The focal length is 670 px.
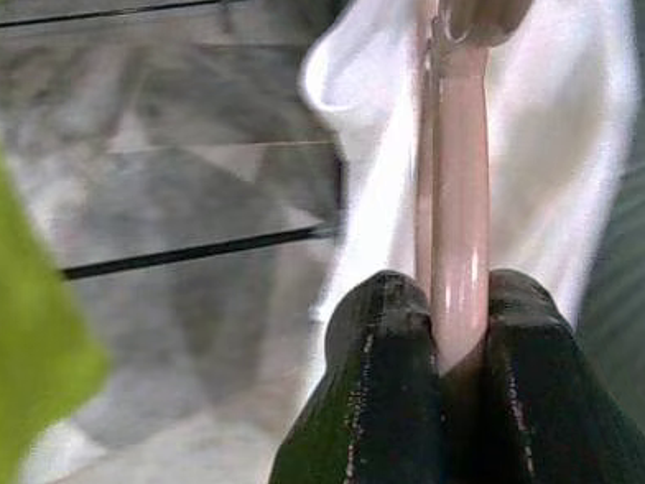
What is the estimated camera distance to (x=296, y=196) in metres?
1.058

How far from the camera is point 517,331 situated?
2.81 inches

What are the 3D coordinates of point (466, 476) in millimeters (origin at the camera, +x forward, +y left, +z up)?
(69, -15, -25)

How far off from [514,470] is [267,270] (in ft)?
2.931

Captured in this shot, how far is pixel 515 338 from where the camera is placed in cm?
7.0

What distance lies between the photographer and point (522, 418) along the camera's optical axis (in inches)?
2.37

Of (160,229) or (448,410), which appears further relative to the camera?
(160,229)

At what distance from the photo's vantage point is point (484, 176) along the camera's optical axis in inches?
3.42

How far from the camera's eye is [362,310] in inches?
3.20

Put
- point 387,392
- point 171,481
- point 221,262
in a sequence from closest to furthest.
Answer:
point 387,392
point 171,481
point 221,262

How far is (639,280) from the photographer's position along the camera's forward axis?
479mm

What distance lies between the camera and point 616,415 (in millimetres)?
62

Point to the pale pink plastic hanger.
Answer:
(456,180)

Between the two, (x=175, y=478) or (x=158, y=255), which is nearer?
(x=175, y=478)

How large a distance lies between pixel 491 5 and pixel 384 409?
0.051 metres

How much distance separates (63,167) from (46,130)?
0.094 m

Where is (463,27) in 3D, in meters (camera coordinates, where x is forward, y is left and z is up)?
(0.086, -0.018, 0.028)

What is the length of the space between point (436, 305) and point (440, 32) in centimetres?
3.9
